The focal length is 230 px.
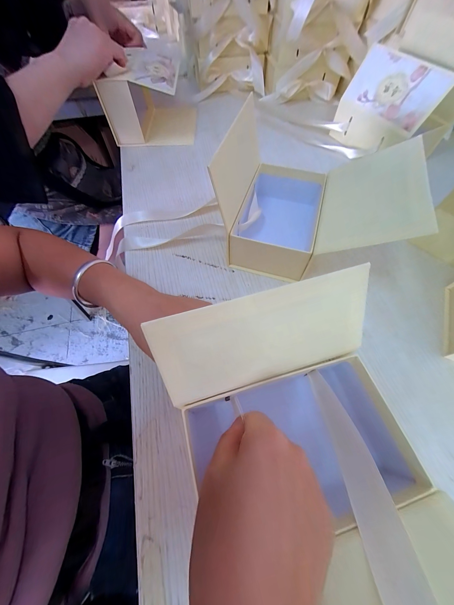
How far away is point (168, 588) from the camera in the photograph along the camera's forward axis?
16.8 centimetres

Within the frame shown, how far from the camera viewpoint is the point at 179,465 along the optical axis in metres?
0.206

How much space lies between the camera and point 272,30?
531 millimetres

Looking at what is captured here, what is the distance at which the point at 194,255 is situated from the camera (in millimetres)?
324

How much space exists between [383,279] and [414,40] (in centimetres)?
43.3

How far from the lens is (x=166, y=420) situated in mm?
221

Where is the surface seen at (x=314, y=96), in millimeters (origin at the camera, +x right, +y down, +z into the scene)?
(212, -500, 547)

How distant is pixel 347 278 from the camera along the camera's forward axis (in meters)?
0.160

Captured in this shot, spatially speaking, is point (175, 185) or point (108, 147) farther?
point (108, 147)

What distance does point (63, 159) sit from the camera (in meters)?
0.549

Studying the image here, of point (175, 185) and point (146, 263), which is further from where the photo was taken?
point (175, 185)

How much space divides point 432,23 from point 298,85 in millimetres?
240

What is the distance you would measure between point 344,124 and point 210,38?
0.386 meters

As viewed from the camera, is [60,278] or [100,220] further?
[100,220]

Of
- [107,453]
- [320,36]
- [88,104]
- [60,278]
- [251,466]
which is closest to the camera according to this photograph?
[251,466]

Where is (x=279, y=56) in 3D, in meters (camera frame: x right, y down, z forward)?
(0.117, -0.551, 0.504)

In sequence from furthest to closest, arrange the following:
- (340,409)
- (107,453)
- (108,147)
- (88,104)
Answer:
1. (108,147)
2. (88,104)
3. (107,453)
4. (340,409)

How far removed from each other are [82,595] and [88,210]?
699 mm

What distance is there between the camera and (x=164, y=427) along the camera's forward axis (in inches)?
8.57

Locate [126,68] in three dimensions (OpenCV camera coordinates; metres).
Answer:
(-0.179, -0.417, 0.400)

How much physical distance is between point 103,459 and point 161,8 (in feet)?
4.579

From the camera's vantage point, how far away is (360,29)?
47.0 centimetres

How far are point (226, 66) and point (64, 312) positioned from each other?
3.736ft
